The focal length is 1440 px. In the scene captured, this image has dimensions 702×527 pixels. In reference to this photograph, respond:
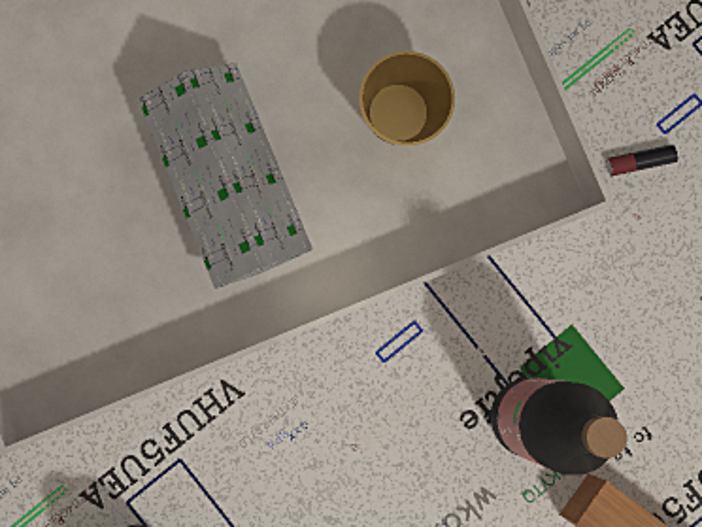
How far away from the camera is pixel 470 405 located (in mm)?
1388

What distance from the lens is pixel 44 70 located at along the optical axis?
137.6 centimetres

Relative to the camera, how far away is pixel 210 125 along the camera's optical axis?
4.221 ft

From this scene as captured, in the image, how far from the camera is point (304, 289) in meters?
1.381

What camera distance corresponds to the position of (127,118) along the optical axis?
1.379 meters

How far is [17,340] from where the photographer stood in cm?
136.0

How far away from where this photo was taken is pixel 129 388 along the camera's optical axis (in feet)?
4.478

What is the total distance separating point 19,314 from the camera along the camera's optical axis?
4.468 feet

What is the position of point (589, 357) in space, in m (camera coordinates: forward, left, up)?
(1.399, -0.227, -0.090)

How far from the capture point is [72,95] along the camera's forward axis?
1377mm
